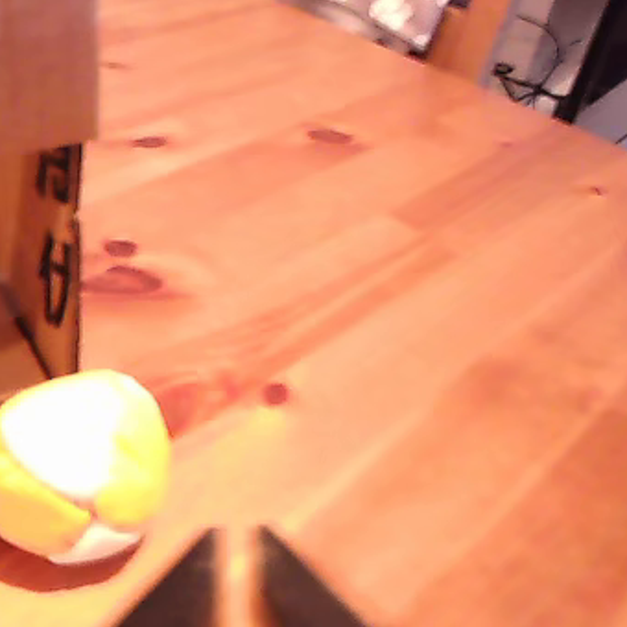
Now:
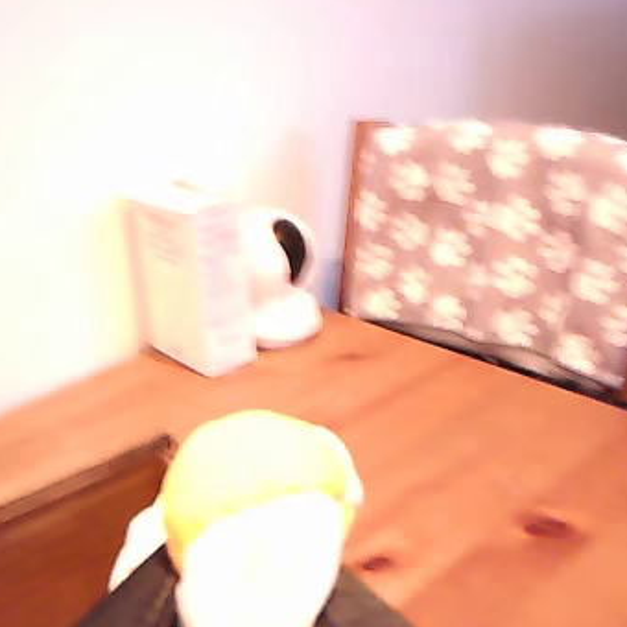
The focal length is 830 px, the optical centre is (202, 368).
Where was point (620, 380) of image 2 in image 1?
[425, 40]
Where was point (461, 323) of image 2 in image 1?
out of view
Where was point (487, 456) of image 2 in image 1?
[285, 78]
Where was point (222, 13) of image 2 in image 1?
out of view
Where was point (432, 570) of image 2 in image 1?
[209, 153]
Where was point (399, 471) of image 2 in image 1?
[192, 77]
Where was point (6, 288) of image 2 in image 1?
out of view
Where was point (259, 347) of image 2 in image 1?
out of view
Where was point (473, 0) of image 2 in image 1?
out of view
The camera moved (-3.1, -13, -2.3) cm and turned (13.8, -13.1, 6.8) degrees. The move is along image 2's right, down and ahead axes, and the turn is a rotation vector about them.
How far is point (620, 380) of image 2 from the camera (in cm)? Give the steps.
Match in image 1: (425, 40)
Lens distortion: small
Without the rotation = (425, 40) rotated by (-13.8, 13.1, -6.8) degrees = (591, 202)
Parallax in y = 202 − 380 = -178 px
Pixels from centre = 202 − 368 = -166 px
Depth = (focal length × move down − pixels from centre × move ahead) ÷ parallax = (830 × (-13) − (-166) × (-2.3)) ÷ (-178) = (-10790 − 381.8) ÷ (-178) = -11171.8 ÷ (-178) = 62.8 cm
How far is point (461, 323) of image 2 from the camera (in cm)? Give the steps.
Match in image 1: out of view, so can't triangulate
Estimated depth ≈ 71.6 cm
